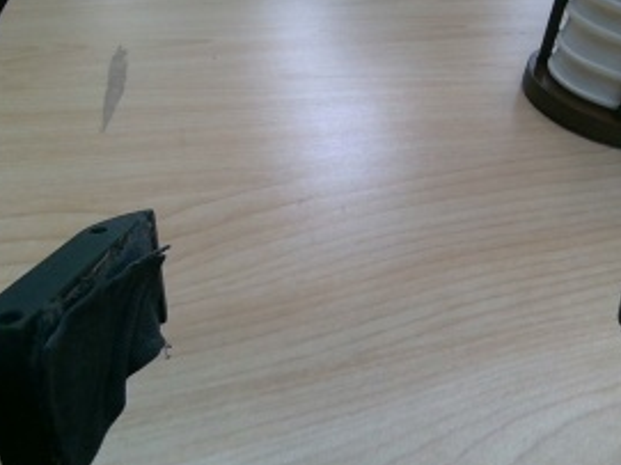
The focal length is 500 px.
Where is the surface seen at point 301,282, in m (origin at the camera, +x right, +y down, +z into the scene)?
(-0.003, 0.017, 0.168)

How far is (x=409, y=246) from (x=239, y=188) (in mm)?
72

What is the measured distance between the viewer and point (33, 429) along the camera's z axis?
2.58 inches

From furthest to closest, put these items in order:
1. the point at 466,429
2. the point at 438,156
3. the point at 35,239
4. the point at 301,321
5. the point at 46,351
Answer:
the point at 438,156 → the point at 35,239 → the point at 301,321 → the point at 466,429 → the point at 46,351

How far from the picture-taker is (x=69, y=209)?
7.57 inches

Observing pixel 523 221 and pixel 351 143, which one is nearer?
pixel 523 221

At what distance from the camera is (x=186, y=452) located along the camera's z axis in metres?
0.127

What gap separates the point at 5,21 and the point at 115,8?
0.217ft

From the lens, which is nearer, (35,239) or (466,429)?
(466,429)

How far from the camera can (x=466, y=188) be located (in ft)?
0.680

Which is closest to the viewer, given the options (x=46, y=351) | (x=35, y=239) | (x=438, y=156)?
(x=46, y=351)

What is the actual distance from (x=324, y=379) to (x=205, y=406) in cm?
3.3

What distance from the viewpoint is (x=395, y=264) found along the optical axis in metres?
0.175

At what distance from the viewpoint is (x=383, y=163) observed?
0.219 m

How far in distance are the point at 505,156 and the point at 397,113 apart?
59 mm

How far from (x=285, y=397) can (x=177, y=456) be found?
0.030 meters

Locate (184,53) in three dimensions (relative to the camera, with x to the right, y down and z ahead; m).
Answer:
(-0.073, -0.105, 0.294)

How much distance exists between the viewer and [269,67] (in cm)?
28.5

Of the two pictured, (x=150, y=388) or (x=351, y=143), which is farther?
(x=351, y=143)

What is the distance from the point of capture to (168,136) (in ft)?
0.753

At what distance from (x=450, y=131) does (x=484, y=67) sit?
0.084 m

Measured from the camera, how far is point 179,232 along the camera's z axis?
185 mm

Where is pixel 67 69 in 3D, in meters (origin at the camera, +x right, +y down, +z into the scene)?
(-0.130, -0.088, 0.274)
